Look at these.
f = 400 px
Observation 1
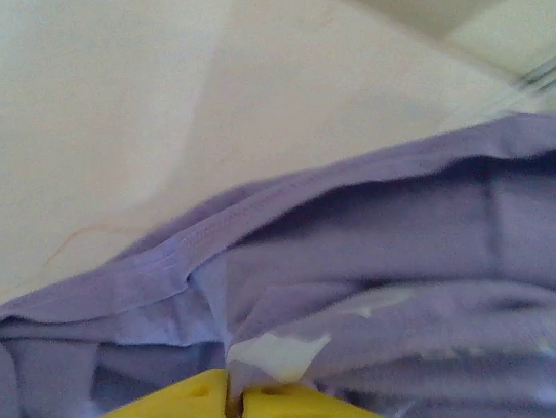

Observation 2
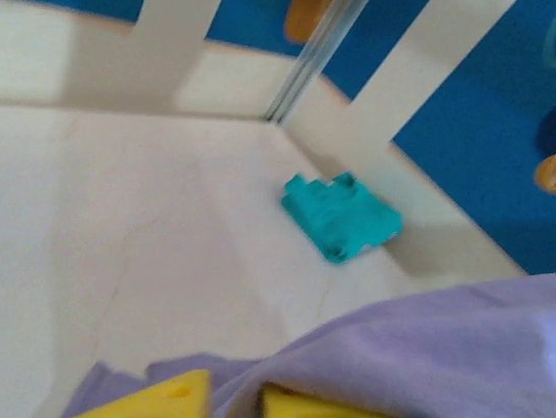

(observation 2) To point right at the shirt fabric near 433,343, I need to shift 3.9 cm to the right and 1.9 cm up.
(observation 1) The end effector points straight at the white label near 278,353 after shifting 0.9 cm to the right and 1.2 cm up.
